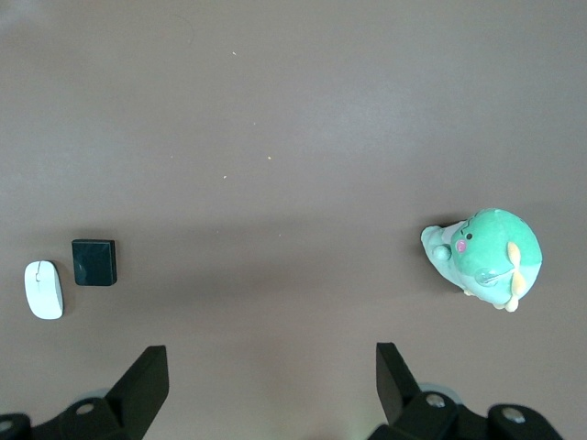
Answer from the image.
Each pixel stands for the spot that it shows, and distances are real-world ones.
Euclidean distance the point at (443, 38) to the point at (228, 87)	13.6 inches
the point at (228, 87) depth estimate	22.8 inches
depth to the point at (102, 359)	26.7 inches
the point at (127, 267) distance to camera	25.4 inches
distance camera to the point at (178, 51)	22.6 inches
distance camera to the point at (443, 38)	21.4 inches
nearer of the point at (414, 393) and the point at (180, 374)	The point at (414, 393)
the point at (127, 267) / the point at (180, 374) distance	8.9 inches
